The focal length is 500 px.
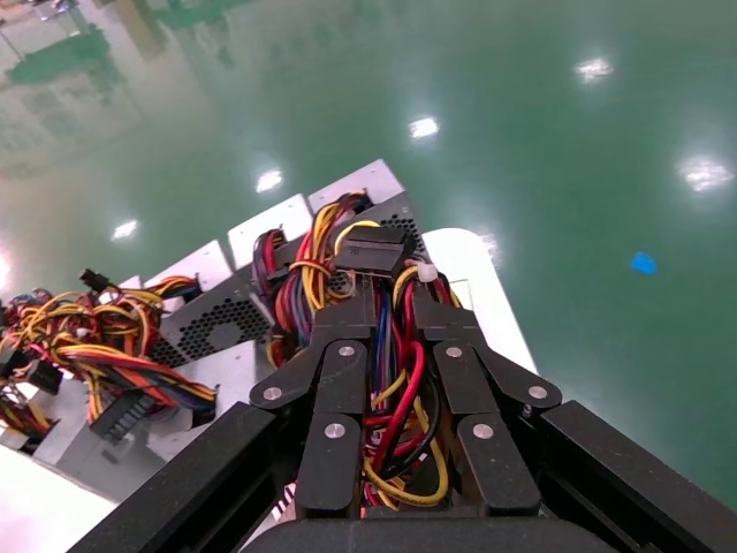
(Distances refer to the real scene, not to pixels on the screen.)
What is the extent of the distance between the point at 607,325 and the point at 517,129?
2.423 feet

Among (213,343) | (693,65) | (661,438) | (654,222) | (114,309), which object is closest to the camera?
(114,309)

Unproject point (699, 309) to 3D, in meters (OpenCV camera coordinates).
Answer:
(0.668, 0.067, 1.023)

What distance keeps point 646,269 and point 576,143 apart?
480 millimetres

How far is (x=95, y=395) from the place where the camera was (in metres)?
0.32

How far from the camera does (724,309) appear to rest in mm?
1010

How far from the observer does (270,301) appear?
41.3 cm

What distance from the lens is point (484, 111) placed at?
1651 millimetres

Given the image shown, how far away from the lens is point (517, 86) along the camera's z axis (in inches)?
66.61

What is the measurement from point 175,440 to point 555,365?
855 mm

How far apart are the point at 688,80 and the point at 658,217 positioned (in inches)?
22.78

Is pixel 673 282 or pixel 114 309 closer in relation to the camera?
pixel 114 309

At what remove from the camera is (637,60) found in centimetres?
161.2

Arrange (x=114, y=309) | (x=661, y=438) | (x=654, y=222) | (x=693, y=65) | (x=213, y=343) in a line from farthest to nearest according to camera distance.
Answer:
(x=693, y=65)
(x=654, y=222)
(x=661, y=438)
(x=213, y=343)
(x=114, y=309)

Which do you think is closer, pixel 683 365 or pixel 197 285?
pixel 197 285

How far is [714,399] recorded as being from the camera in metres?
0.91

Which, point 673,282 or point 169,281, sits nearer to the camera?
point 169,281

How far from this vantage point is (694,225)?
1.15m

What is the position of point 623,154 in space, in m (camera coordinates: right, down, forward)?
(0.678, -0.324, 1.353)

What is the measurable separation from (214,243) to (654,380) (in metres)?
0.87

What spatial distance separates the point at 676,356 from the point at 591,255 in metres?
0.30

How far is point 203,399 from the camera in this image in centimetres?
34.8

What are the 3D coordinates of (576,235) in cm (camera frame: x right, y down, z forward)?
(50.0, -9.8, 122.3)
